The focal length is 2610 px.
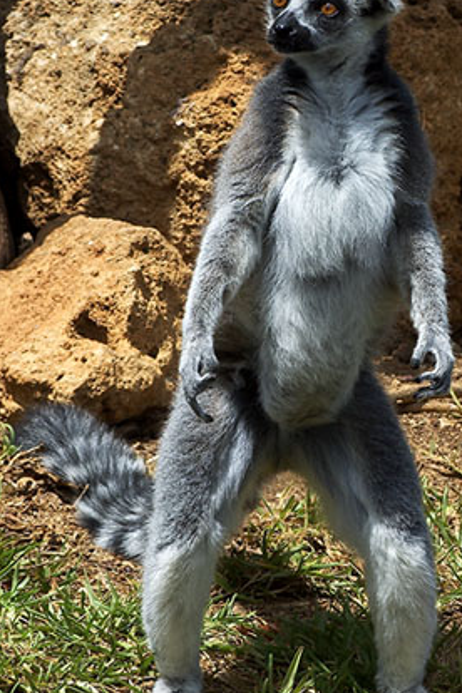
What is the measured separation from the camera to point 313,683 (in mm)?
7605

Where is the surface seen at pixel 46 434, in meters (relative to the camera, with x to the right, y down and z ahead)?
(-0.61, 0.29, 8.54)

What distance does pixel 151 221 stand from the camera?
11.3m

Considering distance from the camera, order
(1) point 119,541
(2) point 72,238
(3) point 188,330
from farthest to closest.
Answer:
1. (2) point 72,238
2. (1) point 119,541
3. (3) point 188,330

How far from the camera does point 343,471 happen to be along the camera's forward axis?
23.7ft

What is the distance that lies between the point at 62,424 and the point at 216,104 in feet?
9.23

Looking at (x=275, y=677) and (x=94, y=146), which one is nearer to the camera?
(x=275, y=677)

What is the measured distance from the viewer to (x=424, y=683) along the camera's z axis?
775 cm

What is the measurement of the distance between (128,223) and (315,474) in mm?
3853

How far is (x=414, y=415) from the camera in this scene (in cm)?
1085

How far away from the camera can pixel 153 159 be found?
11.1 meters

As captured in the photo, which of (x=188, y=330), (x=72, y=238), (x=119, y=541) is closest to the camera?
(x=188, y=330)

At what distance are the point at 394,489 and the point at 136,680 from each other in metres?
1.12

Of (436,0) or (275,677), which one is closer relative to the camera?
(275,677)

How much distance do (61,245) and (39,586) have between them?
2.64 m

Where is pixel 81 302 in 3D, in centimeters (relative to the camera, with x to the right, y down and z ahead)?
(-58, -17, 1002)

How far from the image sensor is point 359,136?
7.11 m

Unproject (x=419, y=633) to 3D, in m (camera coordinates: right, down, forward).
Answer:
(0.51, 0.78, 7.04)

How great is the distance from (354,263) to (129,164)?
420 cm

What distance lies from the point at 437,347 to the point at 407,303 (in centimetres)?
44

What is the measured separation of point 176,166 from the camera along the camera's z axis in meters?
11.1

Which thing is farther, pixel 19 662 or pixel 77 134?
pixel 77 134

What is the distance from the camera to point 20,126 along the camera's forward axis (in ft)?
38.0
